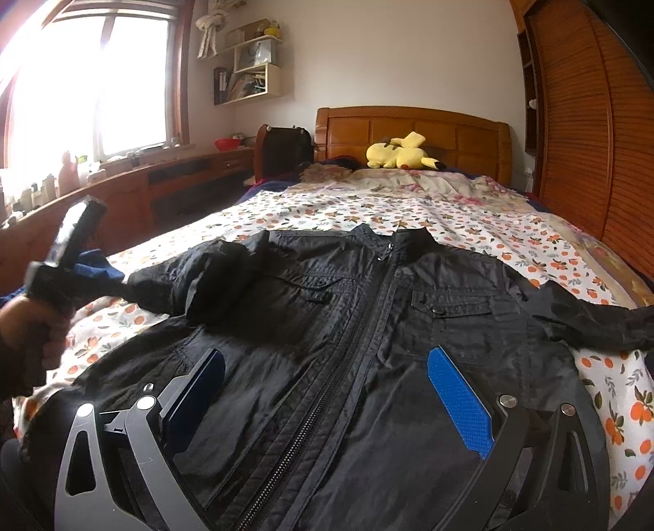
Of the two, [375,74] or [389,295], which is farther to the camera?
[375,74]

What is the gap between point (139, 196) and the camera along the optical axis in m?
0.960

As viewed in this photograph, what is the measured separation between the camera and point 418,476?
11.8 cm

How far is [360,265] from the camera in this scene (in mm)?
425

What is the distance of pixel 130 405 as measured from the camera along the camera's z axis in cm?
16.5

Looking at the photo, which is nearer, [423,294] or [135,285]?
[135,285]

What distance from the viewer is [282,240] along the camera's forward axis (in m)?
0.486

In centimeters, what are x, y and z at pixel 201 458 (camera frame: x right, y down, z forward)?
(-9.2, 13.2, 13.2)

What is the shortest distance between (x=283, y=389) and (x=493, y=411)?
0.600ft

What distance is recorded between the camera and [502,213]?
80.4 cm

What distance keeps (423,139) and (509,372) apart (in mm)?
1617

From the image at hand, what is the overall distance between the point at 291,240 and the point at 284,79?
6.642ft

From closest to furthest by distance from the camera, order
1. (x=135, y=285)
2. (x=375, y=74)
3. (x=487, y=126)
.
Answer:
1. (x=135, y=285)
2. (x=487, y=126)
3. (x=375, y=74)

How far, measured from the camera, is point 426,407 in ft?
0.564

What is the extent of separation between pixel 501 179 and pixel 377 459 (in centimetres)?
192.3

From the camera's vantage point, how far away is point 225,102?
5.511ft

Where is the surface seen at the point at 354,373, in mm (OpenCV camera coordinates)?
(26, 90, 224)

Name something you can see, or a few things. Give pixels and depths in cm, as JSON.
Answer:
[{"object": "zipper", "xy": [306, 422], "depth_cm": 17.4}, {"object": "black jacket", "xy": [368, 327], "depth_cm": 28.9}, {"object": "wooden headboard", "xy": [381, 124], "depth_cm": 155.7}, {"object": "yellow plush toy", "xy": [403, 153], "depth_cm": 143.2}]
